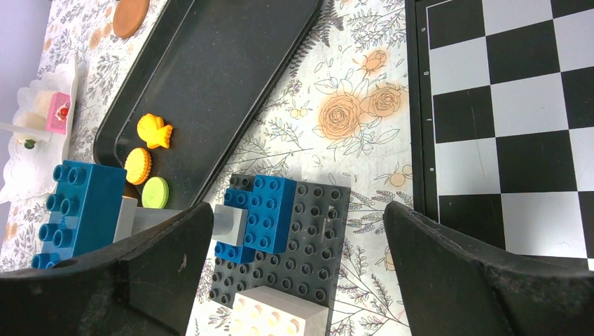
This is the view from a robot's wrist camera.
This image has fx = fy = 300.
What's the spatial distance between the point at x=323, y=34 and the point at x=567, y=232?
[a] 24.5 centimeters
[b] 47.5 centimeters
[a]
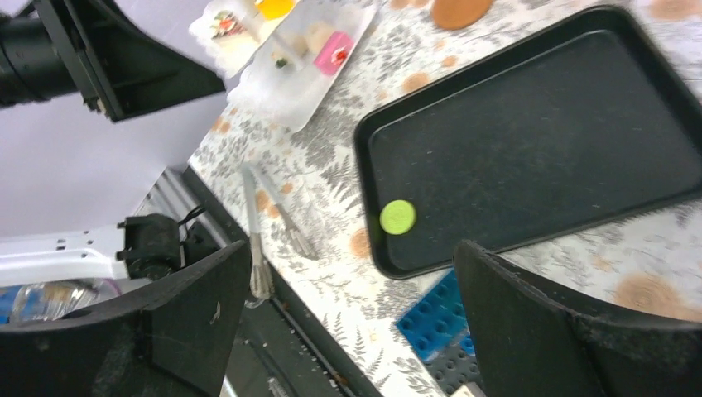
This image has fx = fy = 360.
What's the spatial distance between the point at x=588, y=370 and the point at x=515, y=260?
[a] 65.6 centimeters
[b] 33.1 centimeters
[b]
